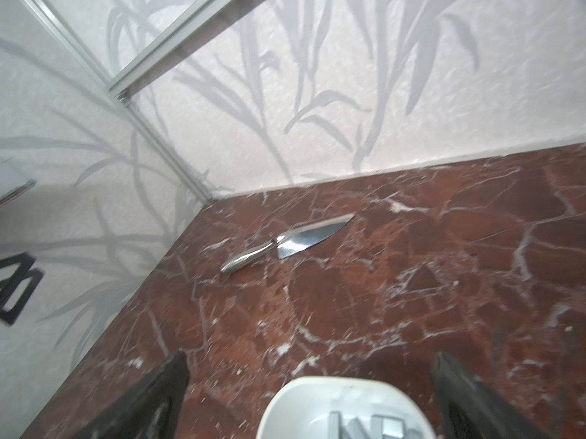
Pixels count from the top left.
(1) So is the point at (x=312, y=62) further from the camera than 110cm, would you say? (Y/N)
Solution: N
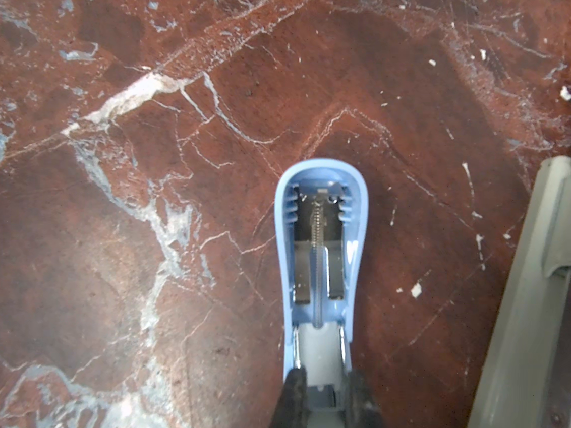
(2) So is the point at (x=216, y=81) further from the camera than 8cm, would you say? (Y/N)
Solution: Y
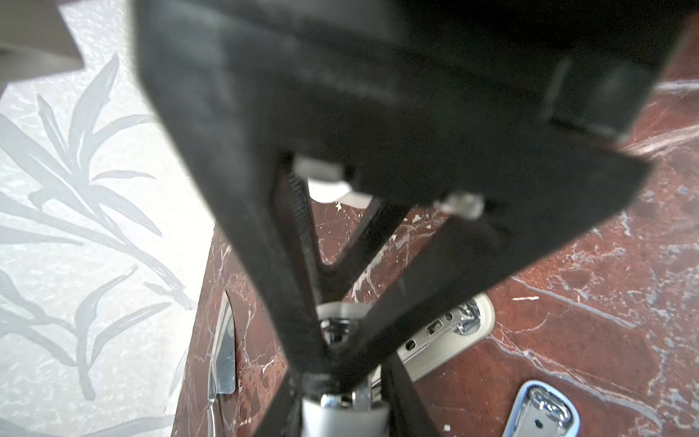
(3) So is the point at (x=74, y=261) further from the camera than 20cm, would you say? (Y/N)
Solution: Y
